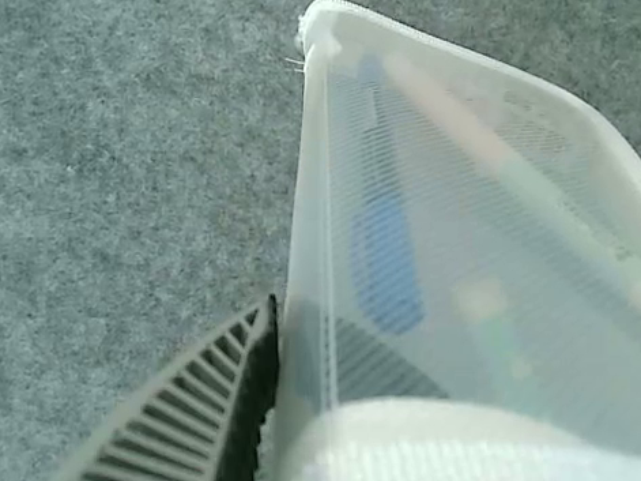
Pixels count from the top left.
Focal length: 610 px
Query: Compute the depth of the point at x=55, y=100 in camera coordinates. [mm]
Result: 228 mm.
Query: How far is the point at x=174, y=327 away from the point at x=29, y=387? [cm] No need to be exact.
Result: 6 cm.
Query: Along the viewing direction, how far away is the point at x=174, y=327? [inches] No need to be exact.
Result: 9 in.
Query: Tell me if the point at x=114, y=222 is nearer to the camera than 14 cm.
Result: No.
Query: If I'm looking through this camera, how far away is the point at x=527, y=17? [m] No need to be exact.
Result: 0.25 m.
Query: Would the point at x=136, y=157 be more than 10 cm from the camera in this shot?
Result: Yes.
